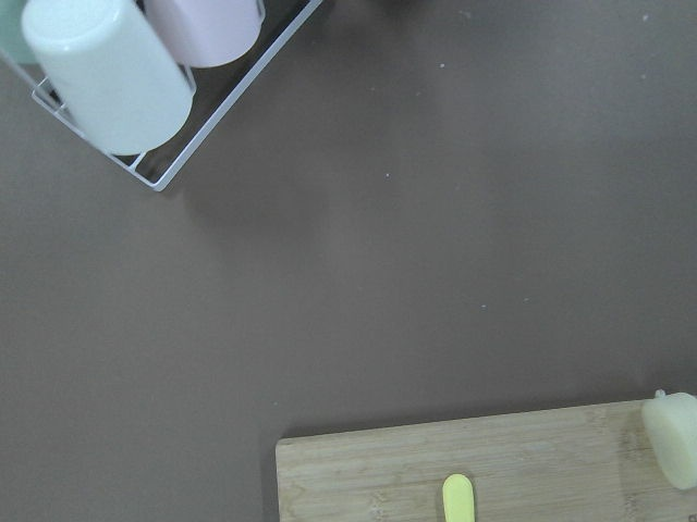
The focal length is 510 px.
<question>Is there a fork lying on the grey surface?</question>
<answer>No, there is no fork on the grey surface.</answer>
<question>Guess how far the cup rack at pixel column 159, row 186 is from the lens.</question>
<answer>41.0 centimetres</answer>
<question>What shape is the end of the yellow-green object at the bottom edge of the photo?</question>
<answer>Its visible end is rounded.</answer>
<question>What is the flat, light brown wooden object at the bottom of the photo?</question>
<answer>A cutting board</answer>
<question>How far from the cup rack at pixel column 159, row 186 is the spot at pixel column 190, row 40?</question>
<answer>13.1 centimetres</answer>
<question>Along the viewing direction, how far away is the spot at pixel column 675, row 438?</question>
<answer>34.7 centimetres</answer>
